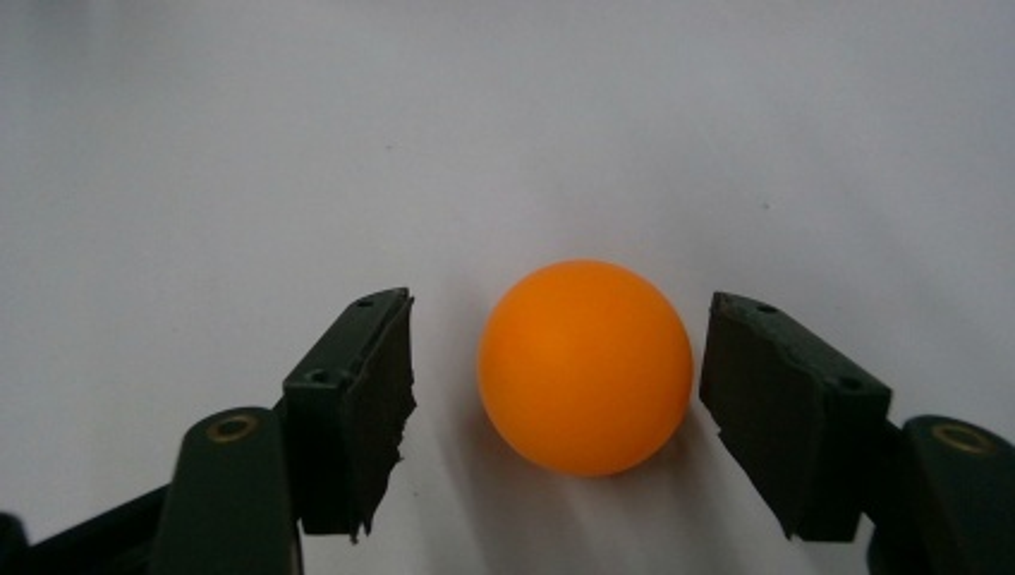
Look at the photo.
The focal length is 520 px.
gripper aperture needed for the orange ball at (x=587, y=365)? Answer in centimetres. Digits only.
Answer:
3.8
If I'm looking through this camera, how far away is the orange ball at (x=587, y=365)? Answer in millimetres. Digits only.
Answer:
84
